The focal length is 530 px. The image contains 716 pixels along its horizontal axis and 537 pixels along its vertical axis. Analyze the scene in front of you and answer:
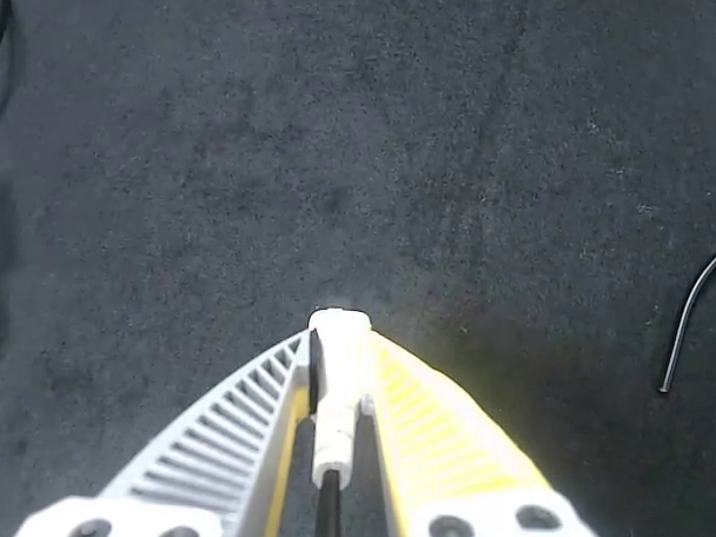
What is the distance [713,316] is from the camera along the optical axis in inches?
7.95

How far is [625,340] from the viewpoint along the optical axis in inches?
7.92

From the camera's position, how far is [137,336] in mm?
213

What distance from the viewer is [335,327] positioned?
13.9cm

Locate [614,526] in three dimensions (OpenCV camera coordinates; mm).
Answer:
(86, 86, 182)

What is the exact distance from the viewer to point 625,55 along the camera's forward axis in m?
0.242

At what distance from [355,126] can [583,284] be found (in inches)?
4.60

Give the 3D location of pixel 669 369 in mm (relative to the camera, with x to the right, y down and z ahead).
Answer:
(112, 36, 196)

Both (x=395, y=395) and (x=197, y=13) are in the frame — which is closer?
(x=395, y=395)

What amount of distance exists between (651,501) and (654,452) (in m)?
0.016

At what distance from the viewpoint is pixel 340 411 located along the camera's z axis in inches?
4.82

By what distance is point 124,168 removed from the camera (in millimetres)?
240

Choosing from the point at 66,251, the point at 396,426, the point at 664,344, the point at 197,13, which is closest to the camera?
the point at 396,426

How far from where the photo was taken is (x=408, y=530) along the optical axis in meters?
0.075

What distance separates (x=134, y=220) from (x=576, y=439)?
195 mm

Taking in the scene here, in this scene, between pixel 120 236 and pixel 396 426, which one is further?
pixel 120 236

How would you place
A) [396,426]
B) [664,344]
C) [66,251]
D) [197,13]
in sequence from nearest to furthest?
[396,426] < [664,344] < [66,251] < [197,13]

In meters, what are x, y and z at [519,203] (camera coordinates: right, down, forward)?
(0.067, -0.027, 0.222)

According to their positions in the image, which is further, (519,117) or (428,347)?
(519,117)

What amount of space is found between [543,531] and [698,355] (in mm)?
160

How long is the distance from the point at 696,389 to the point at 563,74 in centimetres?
14.1

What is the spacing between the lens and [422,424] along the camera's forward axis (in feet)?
0.328

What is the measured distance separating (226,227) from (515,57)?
152 mm
